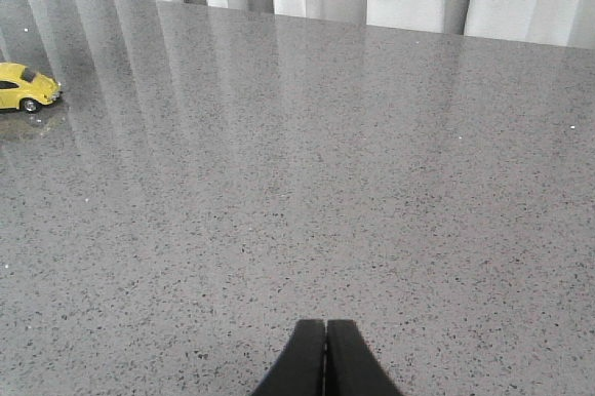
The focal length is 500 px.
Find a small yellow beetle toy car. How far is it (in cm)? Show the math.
Pixel: (26, 89)
Edge pixels: (30, 69), (30, 112)
Size in pixels = 112 − 69 = 43 px
Real size ≈ 4.9 cm
Depth = focal length × real size / size in pixels = 500 × 4.9 / 43 = 57.0 cm
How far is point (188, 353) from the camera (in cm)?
31.8
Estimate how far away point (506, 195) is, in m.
0.433
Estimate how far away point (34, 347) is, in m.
0.321
